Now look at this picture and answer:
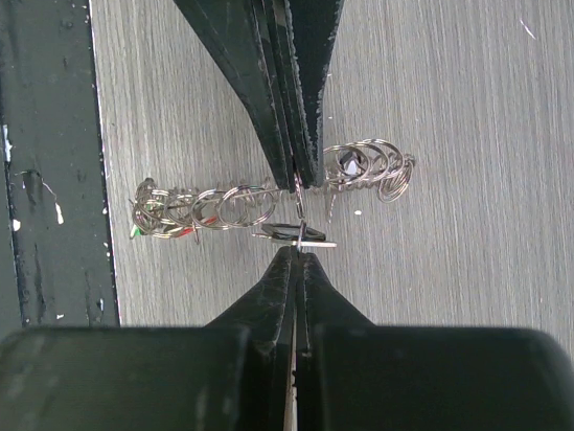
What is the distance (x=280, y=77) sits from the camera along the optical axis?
0.10 m

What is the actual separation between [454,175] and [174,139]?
23.6cm

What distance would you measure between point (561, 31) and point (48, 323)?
0.50 m

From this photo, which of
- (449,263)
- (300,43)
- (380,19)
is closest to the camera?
(300,43)

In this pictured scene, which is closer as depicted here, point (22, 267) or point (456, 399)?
point (456, 399)

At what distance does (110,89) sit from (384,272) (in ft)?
0.83

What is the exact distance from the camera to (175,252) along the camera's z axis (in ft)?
1.00

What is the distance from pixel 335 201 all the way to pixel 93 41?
0.21m

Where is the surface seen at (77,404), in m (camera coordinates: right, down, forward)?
(-0.016, 0.014, 0.031)

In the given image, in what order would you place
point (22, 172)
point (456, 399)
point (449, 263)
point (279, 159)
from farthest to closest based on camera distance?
point (449, 263) > point (22, 172) > point (279, 159) > point (456, 399)

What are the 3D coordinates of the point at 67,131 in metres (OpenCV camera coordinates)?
(-0.151, -0.058, 0.286)

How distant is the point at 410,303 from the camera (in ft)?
1.14

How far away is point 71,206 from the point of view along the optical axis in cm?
28.9

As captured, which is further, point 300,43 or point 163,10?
point 163,10

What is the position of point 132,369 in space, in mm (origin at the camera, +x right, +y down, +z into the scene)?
(-12, 12, 33)

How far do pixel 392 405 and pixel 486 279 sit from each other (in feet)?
1.25

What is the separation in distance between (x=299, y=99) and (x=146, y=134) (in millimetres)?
217

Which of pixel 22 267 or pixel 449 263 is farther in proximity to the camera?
pixel 449 263

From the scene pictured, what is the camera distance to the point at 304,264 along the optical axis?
0.411 ft

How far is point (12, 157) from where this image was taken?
279mm

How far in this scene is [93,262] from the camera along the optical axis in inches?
11.53

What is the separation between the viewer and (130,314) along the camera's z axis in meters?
0.30

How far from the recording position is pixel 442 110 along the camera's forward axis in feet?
1.15
